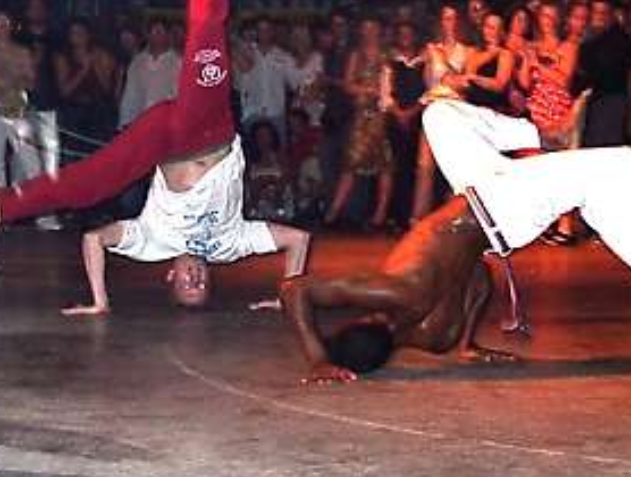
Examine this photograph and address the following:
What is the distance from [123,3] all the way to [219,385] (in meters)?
12.4

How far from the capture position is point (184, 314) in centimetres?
824

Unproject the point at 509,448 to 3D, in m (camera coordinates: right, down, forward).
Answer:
(0.61, 0.66, 5.33)

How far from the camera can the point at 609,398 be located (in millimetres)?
6154

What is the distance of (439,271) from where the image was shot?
21.1ft

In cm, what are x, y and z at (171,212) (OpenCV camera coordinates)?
(-66, -12, 774)

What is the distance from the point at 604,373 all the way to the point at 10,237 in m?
6.52

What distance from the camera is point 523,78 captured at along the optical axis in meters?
11.5

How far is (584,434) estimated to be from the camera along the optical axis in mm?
5527

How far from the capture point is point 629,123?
1227 cm

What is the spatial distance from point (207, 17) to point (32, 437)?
8.69 feet

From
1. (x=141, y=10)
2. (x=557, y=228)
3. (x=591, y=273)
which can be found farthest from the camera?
(x=141, y=10)

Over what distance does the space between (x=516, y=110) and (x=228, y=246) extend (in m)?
4.45

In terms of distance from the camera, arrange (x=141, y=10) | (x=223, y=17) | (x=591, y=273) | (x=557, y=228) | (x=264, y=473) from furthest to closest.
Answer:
(x=141, y=10), (x=557, y=228), (x=591, y=273), (x=223, y=17), (x=264, y=473)

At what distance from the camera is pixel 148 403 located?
610 cm

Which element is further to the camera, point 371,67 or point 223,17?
point 371,67

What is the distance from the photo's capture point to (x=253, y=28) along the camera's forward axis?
15.4 m

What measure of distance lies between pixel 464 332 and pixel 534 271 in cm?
338

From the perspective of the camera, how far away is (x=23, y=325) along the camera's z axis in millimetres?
7939

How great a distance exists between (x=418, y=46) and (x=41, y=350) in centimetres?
622

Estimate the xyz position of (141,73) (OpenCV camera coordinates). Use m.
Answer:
(-1.36, -1.29, 13.32)

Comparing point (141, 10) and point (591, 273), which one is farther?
point (141, 10)

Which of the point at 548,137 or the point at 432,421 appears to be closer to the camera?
the point at 432,421
